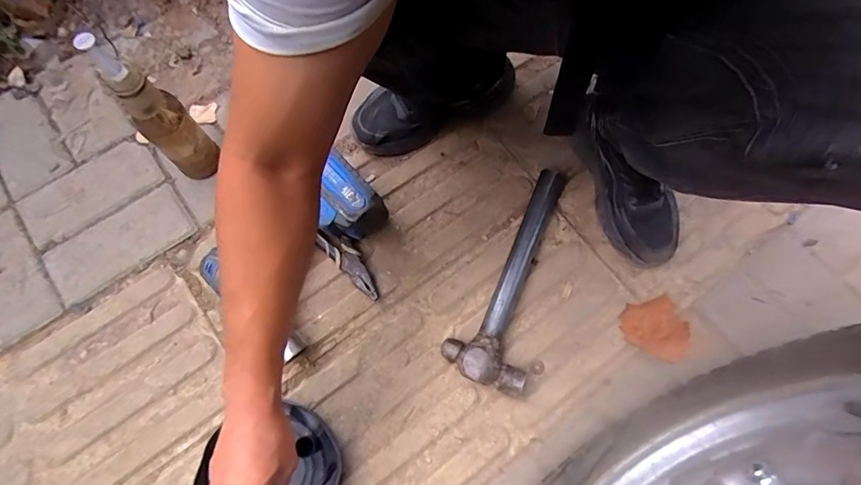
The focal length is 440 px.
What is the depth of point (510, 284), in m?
0.589
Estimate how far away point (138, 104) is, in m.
0.530
